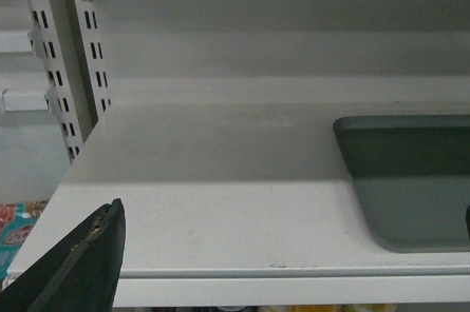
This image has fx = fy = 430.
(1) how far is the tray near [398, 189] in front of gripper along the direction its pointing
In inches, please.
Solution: 12.4 inches ahead.
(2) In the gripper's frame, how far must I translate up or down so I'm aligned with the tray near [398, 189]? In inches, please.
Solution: It's 10.1 inches down in the gripper's frame.
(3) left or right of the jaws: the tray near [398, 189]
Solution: Right, no doubt.
